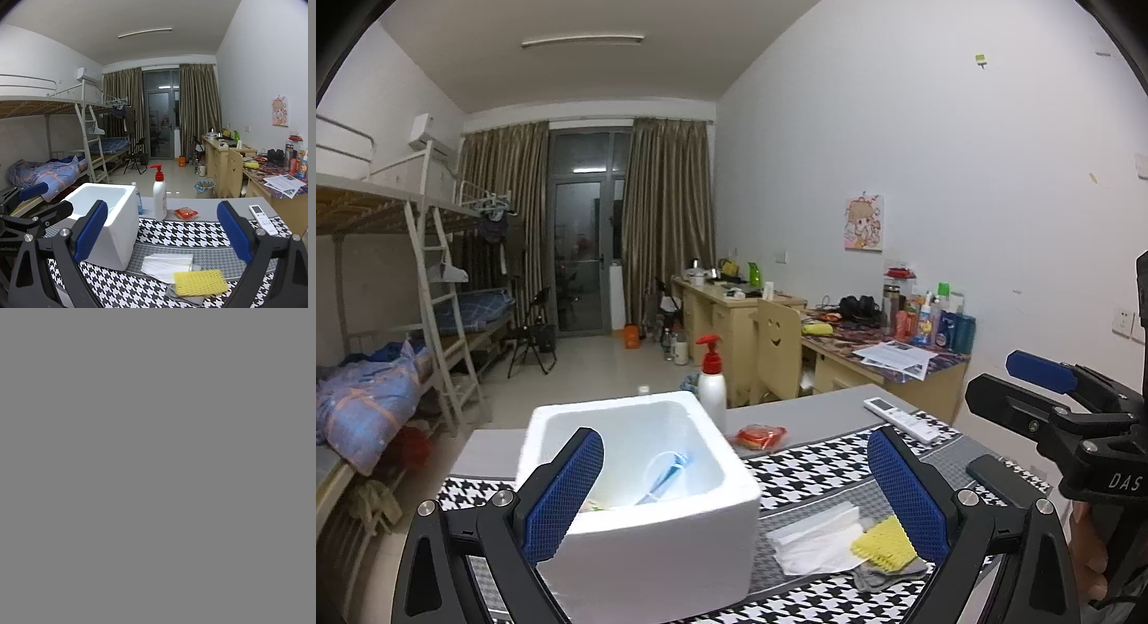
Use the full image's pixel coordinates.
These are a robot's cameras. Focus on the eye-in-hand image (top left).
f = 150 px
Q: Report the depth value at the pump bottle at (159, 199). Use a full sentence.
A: The distance from the camera to the pump bottle at (159, 199) is 445 millimeters.
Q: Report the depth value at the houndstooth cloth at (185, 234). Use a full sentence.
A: The distance from the camera to the houndstooth cloth at (185, 234) is 386 millimeters.
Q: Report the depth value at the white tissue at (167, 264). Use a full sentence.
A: The distance from the camera to the white tissue at (167, 264) is 256 millimeters.
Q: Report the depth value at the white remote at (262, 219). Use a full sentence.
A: The distance from the camera to the white remote at (262, 219) is 355 millimeters.
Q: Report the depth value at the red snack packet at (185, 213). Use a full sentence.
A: The distance from the camera to the red snack packet at (185, 213) is 463 millimeters.
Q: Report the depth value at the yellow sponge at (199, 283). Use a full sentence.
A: The distance from the camera to the yellow sponge at (199, 283) is 189 millimeters.
